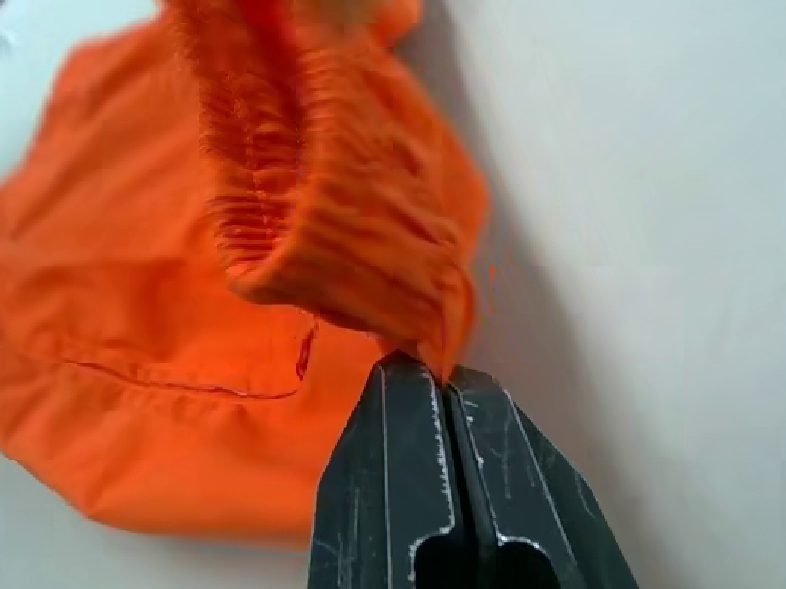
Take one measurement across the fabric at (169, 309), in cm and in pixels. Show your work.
Actual size ≈ 17.9 cm
Edges: (33, 472), (414, 17)
Size in pixels = sqrt((414 - 33)^2 + (472 - 17)^2) = 593 px
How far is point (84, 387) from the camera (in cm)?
17.3
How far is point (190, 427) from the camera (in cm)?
15.0
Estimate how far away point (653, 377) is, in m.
0.124
